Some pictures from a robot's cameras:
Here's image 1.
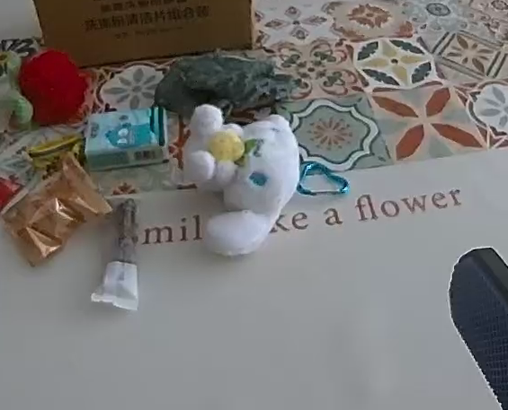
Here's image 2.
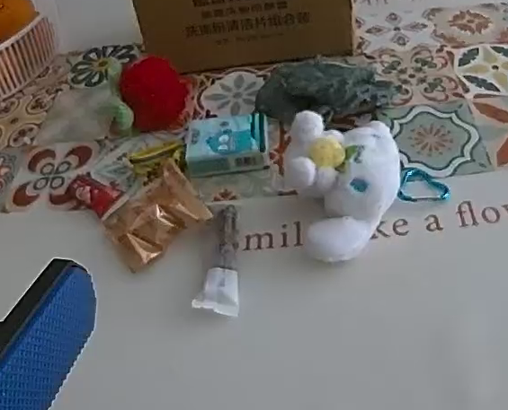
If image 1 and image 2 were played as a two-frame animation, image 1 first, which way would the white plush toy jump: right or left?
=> right
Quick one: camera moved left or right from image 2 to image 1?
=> right
